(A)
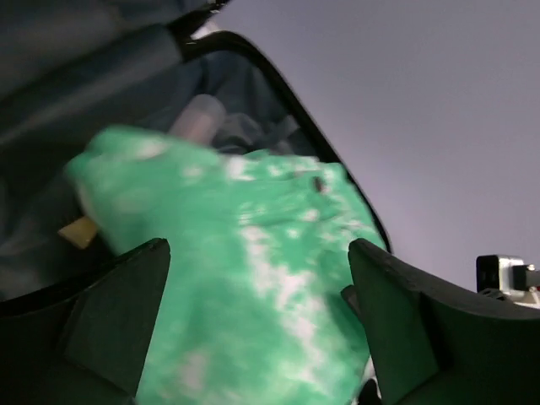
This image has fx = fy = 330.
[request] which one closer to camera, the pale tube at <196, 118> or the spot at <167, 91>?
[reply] spot at <167, 91>
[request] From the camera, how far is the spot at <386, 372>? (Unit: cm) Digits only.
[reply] 10.7
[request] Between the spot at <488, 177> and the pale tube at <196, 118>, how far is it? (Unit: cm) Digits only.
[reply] 45.1
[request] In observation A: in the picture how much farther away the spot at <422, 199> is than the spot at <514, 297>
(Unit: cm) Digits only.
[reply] 30.7
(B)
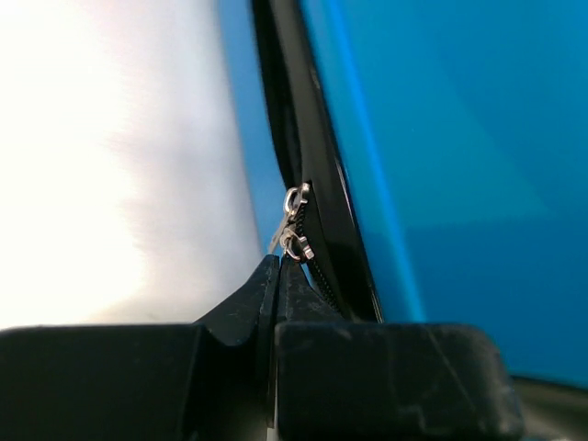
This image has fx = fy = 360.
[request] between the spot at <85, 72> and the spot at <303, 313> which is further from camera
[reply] spot at <85, 72>
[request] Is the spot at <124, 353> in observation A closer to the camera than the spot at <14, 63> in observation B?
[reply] yes
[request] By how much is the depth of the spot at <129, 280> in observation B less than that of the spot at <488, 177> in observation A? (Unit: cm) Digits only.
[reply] 29.9
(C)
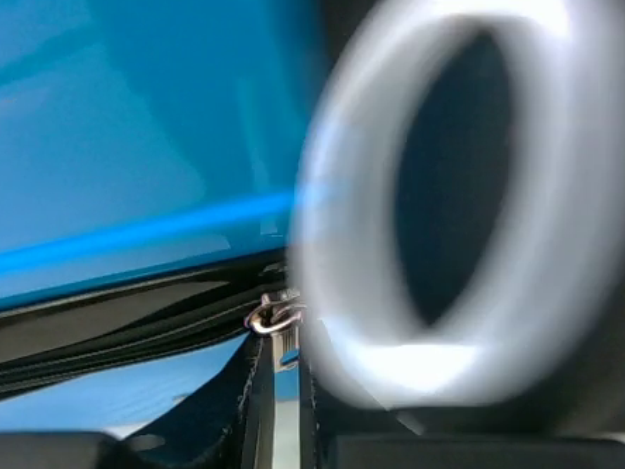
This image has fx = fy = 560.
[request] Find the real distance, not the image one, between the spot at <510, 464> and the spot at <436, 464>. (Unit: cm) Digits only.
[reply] 0.4
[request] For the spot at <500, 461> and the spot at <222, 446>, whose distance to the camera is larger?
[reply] spot at <222, 446>
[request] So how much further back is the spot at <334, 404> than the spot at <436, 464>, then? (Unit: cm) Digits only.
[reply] 5.8
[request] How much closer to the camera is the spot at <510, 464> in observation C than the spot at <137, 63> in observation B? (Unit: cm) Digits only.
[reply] 21.2
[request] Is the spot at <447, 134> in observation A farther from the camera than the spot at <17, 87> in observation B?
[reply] yes
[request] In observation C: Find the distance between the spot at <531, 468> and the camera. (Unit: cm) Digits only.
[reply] 3.2
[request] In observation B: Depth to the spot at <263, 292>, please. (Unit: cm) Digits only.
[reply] 10.5
